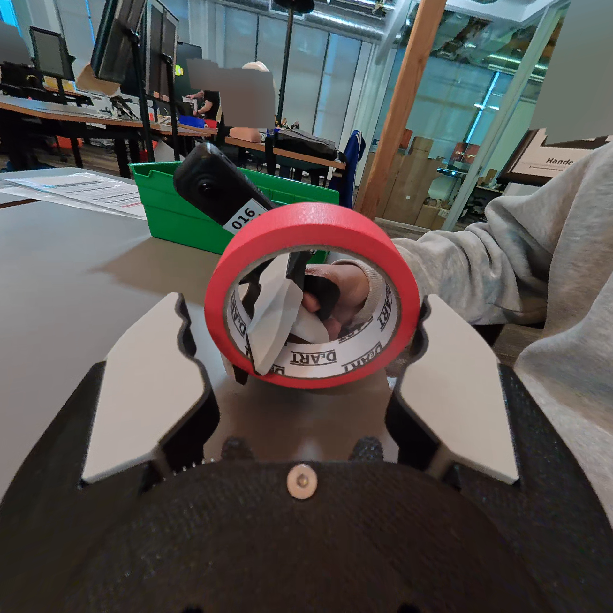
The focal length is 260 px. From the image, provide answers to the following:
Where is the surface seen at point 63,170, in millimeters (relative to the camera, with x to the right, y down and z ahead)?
(-594, -332, 627)

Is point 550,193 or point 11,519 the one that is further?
point 550,193

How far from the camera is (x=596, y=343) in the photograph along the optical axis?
0.659 ft

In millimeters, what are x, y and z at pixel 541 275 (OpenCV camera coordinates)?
(279, -37, 306)

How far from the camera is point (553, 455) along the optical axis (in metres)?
0.058

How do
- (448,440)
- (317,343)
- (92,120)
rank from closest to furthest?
(448,440) < (317,343) < (92,120)

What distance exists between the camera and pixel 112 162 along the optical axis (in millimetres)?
3996

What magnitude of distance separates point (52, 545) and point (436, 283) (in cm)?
32.0

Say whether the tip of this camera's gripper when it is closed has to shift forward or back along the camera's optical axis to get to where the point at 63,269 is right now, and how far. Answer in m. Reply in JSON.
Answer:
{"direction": "forward", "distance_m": 0.153}

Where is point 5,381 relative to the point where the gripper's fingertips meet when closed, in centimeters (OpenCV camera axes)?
(-20.8, 6.1, 3.5)

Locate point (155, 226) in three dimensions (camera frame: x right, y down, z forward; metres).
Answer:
(-0.236, -0.124, 0.401)

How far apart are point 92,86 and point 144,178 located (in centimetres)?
255.0

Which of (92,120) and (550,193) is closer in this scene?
(550,193)

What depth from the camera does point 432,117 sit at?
15.905 ft

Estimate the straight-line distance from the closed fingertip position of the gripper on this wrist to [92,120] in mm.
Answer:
2600

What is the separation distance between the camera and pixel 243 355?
131mm

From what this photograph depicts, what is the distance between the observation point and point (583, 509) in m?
0.049

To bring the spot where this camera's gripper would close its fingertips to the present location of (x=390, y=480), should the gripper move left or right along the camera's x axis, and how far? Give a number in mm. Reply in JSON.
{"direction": "right", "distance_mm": 18}

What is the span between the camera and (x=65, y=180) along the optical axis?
564 mm

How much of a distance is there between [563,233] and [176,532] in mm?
359

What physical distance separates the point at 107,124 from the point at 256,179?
2.570 meters

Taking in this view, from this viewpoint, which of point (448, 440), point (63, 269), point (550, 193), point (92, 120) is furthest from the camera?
point (92, 120)

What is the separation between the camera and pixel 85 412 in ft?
0.220

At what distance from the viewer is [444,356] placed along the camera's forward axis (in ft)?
0.274

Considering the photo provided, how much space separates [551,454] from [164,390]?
0.097 metres

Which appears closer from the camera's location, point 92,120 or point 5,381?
point 5,381

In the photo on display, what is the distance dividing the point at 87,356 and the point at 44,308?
0.087 metres
